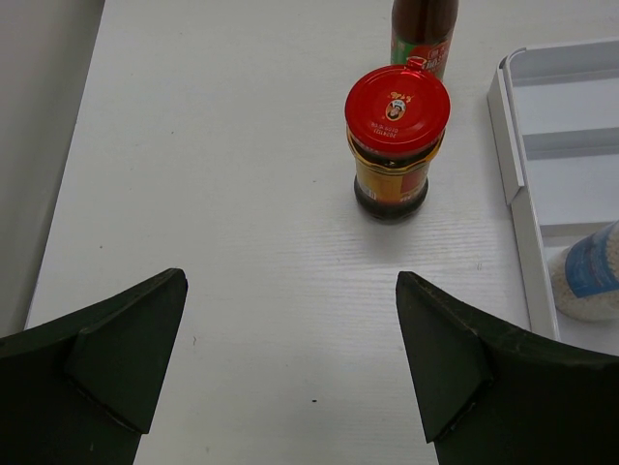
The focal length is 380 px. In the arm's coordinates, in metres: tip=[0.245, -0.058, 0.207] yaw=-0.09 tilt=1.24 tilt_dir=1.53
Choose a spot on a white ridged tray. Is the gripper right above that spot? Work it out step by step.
White ridged tray: at (553, 96)
Where the gripper would land: (329, 332)
Error right in the image ~ 0.221 m
Error up in the image ~ 0.213 m
Image right, in the arm's axes = (cos(yaw), sin(yaw)) = (cos(-0.09), sin(-0.09)) = (0.996, -0.090)
Image up, in the arm's axes = (-sin(yaw), cos(yaw)) = (0.090, 0.996)
Move = error right * image right + error up * image up = 0.221 * (0.996, -0.090) + 0.213 * (0.090, 0.996) = (0.239, 0.192) m
Target = tip + move = (0.245, -0.058) + (0.239, 0.192) = (0.484, 0.134) m
Length of the move = sqrt(0.239**2 + 0.192**2) = 0.307 m
Lined up (within 0.02 m)? 0.307 >= 0.02, so no
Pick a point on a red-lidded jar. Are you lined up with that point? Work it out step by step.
Red-lidded jar: at (397, 111)
Where the gripper would land: (329, 332)
Error right in the image ~ 0.056 m
Error up in the image ~ 0.120 m
Image right, in the arm's axes = (cos(yaw), sin(yaw)) = (cos(-0.09), sin(-0.09)) = (0.996, -0.090)
Image up, in the arm's axes = (-sin(yaw), cos(yaw)) = (0.090, 0.996)
Move = error right * image right + error up * image up = 0.056 * (0.996, -0.090) + 0.120 * (0.090, 0.996) = (0.067, 0.114) m
Target = tip + move = (0.245, -0.058) + (0.067, 0.114) = (0.312, 0.056) m
Length of the move = sqrt(0.067**2 + 0.114**2) = 0.132 m
Lined up (within 0.02 m)? 0.132 >= 0.02, so no
